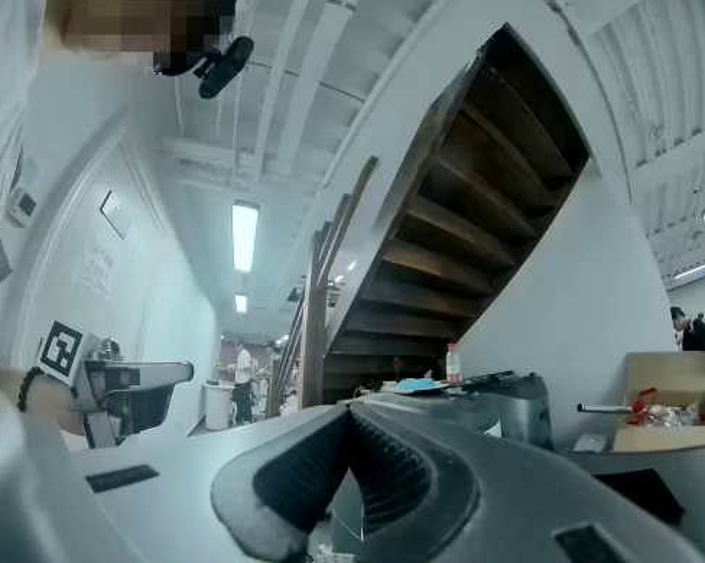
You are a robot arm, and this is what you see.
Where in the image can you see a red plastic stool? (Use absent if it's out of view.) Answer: absent
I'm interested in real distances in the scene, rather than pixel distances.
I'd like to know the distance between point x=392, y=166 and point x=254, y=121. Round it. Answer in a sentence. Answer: The distance from point x=392, y=166 to point x=254, y=121 is 0.9 m.
